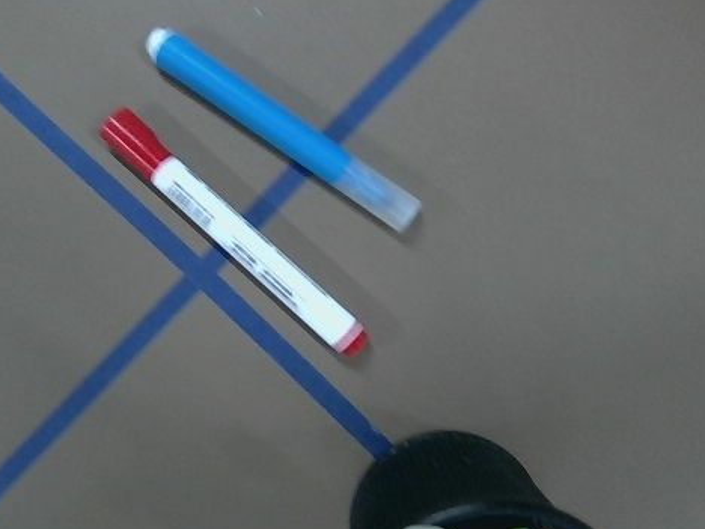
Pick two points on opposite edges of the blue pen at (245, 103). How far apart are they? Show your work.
True size ≈ 12.9 cm
Edges: (148, 37), (414, 219)
Apparent size = √((414 - 148)² + (219 - 37)²) = 322 px
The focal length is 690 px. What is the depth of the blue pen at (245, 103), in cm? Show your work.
Depth = focal length · true size / apparent size = 690 · 12.9 / 322 = 27.6 cm
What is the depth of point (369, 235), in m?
0.287
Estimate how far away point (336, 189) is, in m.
0.280
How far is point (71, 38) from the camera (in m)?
0.284
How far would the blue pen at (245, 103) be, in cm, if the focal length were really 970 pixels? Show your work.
Depth = focal length · true size / apparent size = 970 · 12.9 / 322 = 38.9 cm
